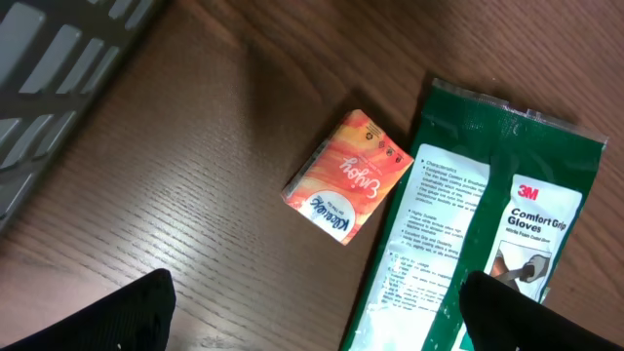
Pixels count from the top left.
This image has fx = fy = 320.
- Suppose two copies of the green glove pack located at (494, 185) slid sideways at the same speed in opposite directions. Which way, left or right, is the one that exits the photo last going?
= left
- If the small orange tissue pack located at (358, 164) and the green glove pack located at (494, 185) swapped places, on which side of the small orange tissue pack located at (358, 164) would the green glove pack located at (494, 185) then be in the image, left or right?
= left
